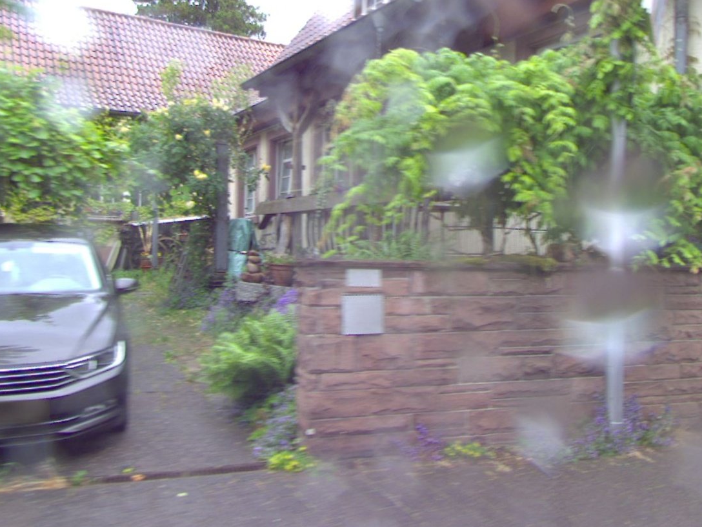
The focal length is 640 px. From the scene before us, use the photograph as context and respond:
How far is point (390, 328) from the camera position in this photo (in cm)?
438

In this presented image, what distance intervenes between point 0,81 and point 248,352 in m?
4.54

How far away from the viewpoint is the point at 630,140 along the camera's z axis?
486 centimetres

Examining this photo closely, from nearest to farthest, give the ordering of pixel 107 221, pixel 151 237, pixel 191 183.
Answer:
pixel 191 183 < pixel 151 237 < pixel 107 221

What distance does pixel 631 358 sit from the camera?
202 inches

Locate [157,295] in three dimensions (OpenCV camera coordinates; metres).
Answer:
(-3.60, 0.57, 11.72)

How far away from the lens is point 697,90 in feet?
18.1

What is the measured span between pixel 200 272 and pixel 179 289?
536mm

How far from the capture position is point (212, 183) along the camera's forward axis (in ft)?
36.2

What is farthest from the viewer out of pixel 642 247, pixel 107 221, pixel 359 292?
pixel 107 221

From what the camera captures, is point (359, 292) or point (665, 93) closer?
point (359, 292)

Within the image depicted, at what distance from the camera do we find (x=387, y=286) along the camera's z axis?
4372mm

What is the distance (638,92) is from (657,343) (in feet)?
6.54

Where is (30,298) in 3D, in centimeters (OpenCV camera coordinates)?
(-347, 36, 676)

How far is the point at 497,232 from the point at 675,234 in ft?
9.64

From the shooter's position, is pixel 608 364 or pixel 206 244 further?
pixel 206 244

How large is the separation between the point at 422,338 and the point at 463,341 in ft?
1.06

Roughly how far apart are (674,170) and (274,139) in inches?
376

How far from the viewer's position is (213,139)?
1143cm

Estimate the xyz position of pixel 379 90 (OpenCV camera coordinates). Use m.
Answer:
(0.21, -1.25, 4.79)

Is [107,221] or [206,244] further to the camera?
[107,221]

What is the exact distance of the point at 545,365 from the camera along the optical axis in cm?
482

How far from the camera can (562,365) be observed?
15.9ft
